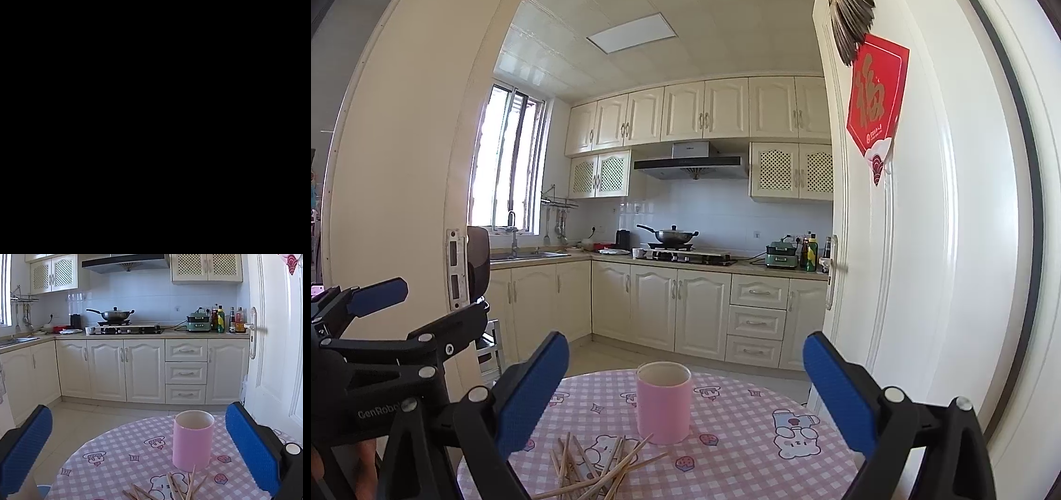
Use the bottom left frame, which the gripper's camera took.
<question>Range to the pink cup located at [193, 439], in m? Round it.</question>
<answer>0.4 meters.</answer>
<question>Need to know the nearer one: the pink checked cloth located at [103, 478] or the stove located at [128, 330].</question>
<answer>The pink checked cloth.</answer>
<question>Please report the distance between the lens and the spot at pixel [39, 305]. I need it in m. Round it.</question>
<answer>2.5 meters.</answer>
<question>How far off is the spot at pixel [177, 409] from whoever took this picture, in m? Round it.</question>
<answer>2.1 meters.</answer>
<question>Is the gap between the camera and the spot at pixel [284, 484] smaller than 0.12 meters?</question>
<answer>Yes.</answer>
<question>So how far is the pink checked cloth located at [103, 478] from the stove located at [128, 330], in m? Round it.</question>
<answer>1.9 meters.</answer>
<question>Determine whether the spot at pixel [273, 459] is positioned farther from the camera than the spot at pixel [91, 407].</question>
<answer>No.</answer>
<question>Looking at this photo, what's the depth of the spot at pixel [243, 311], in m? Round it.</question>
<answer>1.9 meters.</answer>
